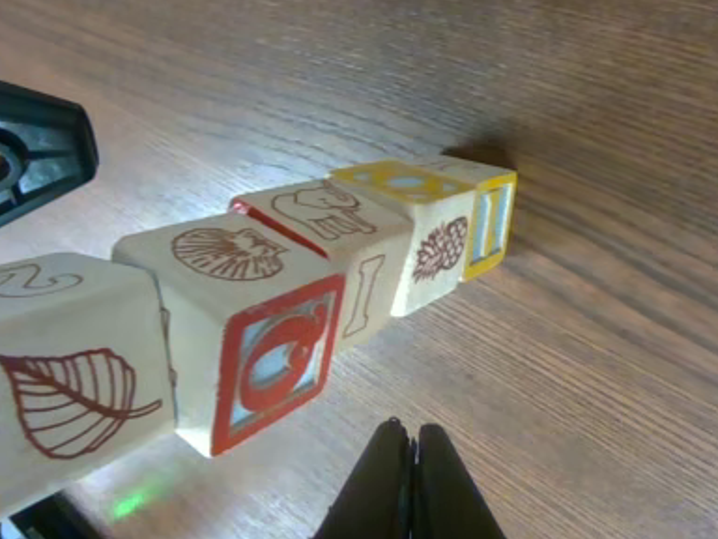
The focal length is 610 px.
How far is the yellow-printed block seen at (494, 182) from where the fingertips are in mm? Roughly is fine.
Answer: 97 mm
